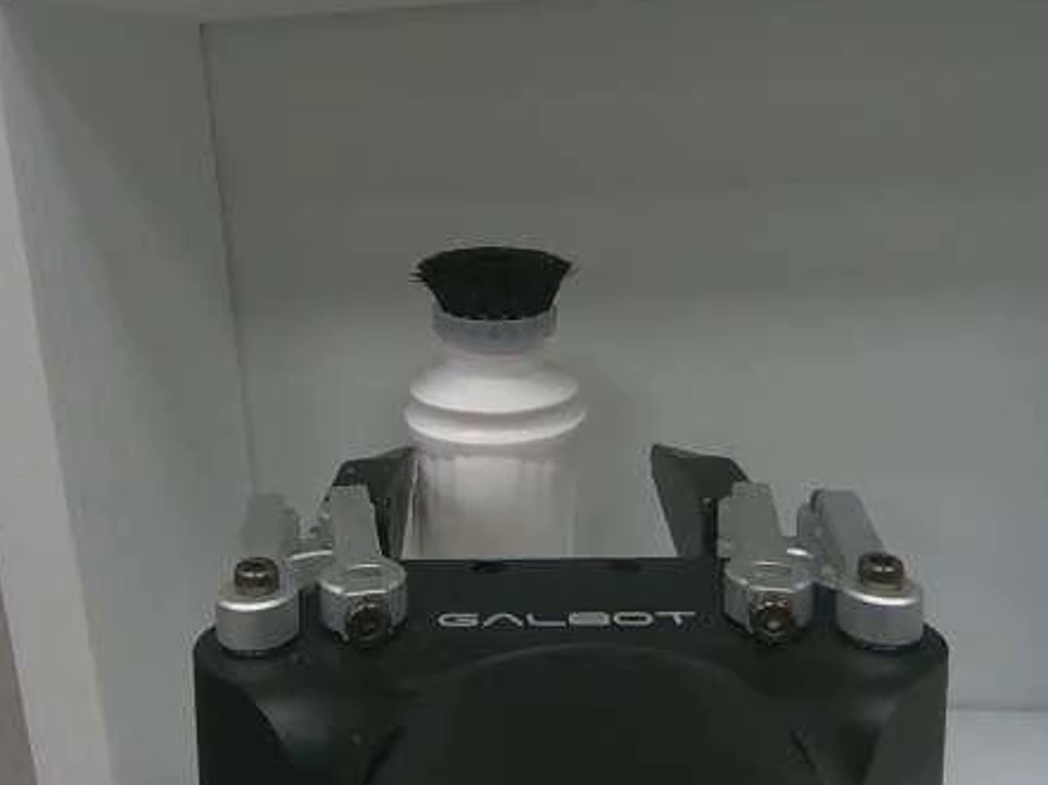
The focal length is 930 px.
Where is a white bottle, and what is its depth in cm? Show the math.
Pixel: (491, 416)
Opposite edges: (406, 407), (584, 407)
Size in the image = 584 - 406 = 178 px
Physical size: about 3.8 cm
Depth = focal length * physical size / size in the image = 930 * 3.8 / 178 = 19.9 cm
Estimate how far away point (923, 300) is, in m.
0.238
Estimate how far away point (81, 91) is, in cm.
18.6
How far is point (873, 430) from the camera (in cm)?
24.6
